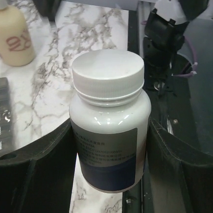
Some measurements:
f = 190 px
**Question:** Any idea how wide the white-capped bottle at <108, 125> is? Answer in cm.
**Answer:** 4.3 cm

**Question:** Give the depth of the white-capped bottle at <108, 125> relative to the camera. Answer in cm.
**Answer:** 9.7 cm

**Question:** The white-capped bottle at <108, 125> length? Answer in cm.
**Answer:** 9.3 cm

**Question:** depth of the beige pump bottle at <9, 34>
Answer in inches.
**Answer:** 15.1 in

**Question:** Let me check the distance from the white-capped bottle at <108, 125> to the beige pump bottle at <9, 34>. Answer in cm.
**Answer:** 38.9 cm

